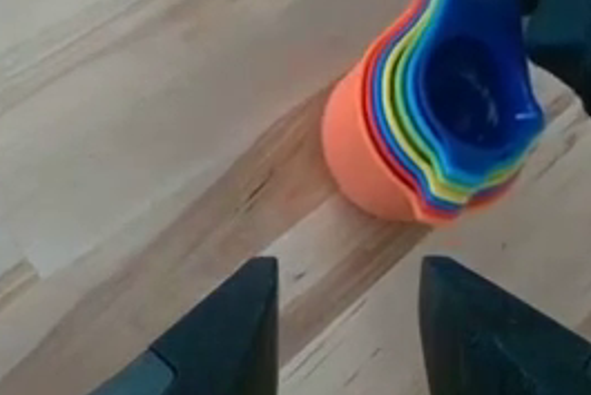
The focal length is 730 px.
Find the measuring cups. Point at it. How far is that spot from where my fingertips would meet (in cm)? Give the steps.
Where the fingertips would meet: at (359, 293), depth ≈ 11.0 cm
Measuring cups: at (433, 126), depth ≈ 28.5 cm
Forward = object depth − fingertip depth = 28.5 − 11.0 = 17.5 cm
Right of the fingertips ≈ 4.5 cm
Down from the fingertips ≈ -3.5 cm
Straight-line distance = √(forward² + right² + down²) = √(17.5² + 4.5² + (-3.5)²) = 18.4 cm
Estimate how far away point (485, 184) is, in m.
0.290
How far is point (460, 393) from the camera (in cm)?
8.8
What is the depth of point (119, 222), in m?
0.298
